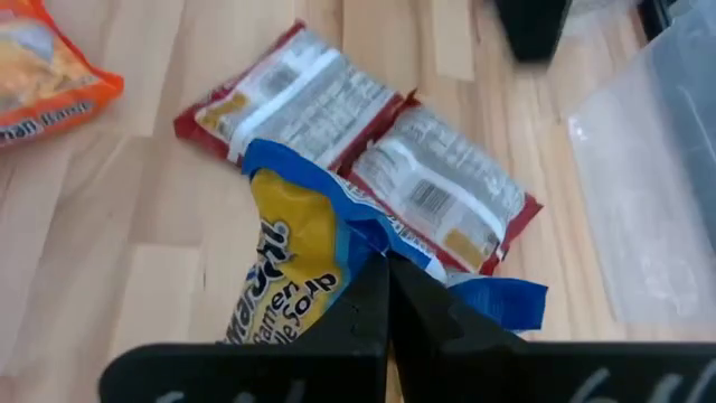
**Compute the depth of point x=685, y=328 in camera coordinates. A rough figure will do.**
About 0.33 m

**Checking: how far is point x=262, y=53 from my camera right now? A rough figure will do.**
About 0.31 m

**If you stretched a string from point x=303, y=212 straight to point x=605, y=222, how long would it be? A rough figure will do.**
About 0.34 m

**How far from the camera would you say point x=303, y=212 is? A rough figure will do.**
About 0.12 m

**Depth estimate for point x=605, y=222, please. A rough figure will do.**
About 0.35 m

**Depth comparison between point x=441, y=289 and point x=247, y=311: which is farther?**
Point x=247, y=311

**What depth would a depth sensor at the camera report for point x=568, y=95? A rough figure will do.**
About 0.39 m

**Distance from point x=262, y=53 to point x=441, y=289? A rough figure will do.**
About 0.29 m

